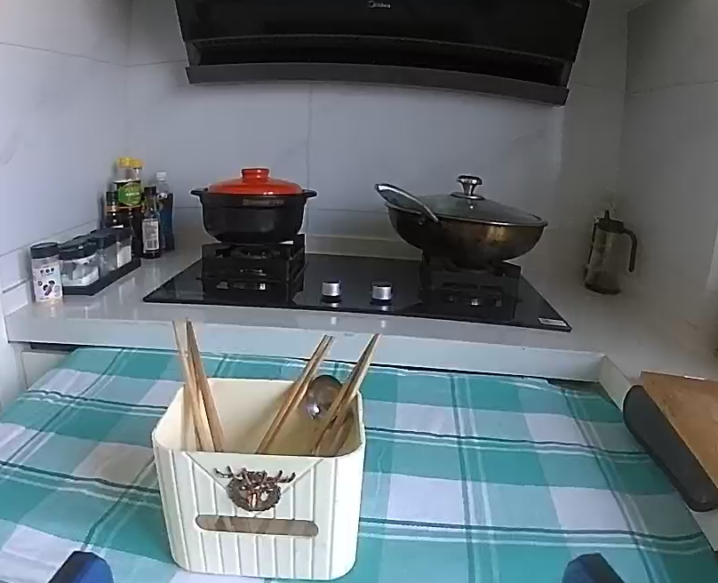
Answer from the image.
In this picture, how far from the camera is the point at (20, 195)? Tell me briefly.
Roughly 0.878 m from the viewpoint.
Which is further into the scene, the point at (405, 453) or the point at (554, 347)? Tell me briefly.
The point at (554, 347), I'd say.
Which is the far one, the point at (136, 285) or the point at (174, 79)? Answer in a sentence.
The point at (174, 79) is deeper.
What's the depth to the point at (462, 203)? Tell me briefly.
1.034 m from the camera.
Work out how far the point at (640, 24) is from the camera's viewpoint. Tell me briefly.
Looks like 1.112 m.
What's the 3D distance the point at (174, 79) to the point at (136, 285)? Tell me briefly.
approx 0.604 m
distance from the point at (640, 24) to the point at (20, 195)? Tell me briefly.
Around 1.419 m.
